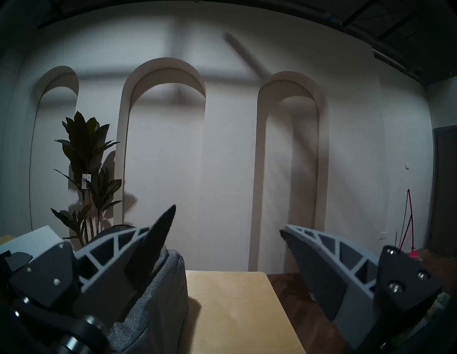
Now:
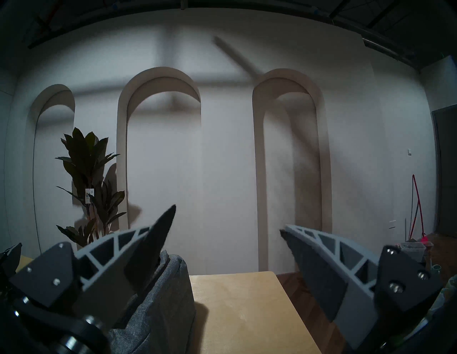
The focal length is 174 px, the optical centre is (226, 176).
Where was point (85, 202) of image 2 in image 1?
[81, 187]
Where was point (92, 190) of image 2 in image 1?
[89, 175]
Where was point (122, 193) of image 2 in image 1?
[119, 181]
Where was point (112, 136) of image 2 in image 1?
[114, 123]
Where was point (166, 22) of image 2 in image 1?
[178, 13]
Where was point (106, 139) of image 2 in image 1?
[107, 126]
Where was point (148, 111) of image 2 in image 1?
[152, 102]
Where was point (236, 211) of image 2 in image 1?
[231, 209]
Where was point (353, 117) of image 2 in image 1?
[355, 127]
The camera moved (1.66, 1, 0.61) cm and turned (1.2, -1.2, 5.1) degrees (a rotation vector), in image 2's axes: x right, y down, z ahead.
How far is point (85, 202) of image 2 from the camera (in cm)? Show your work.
In image 1: (81, 187)
Lens distortion: too large to triangulate
Depth by eye ≈ 131.3 cm
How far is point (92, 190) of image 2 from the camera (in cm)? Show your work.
In image 1: (89, 175)
Lens distortion: too large to triangulate
Depth by eye ≈ 136.2 cm
